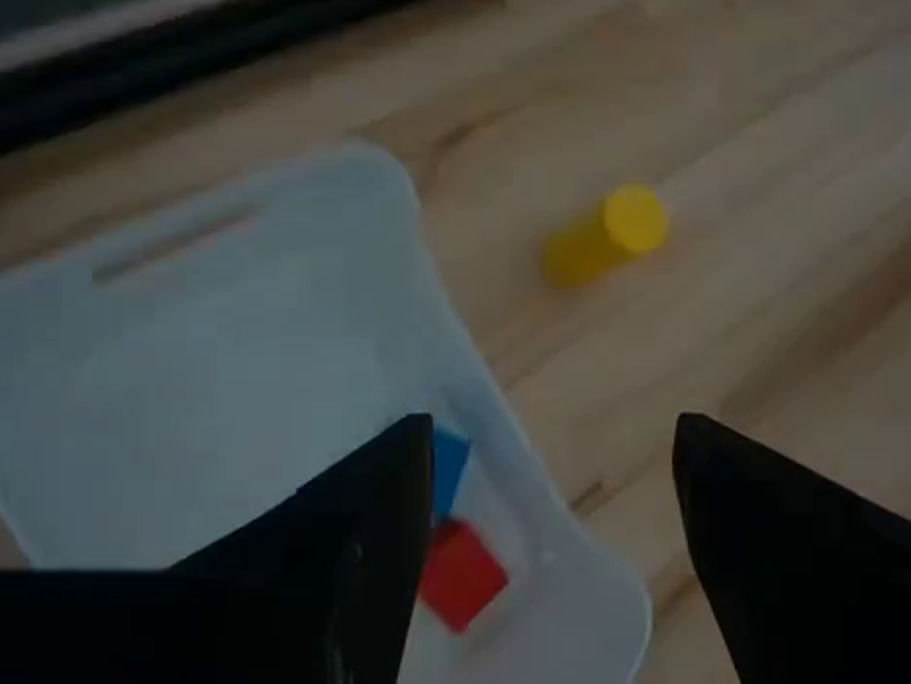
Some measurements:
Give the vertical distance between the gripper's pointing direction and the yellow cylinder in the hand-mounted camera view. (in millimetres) up by 7
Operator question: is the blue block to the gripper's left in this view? yes
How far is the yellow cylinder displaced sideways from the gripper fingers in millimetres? right by 36
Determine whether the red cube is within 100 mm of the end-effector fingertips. no
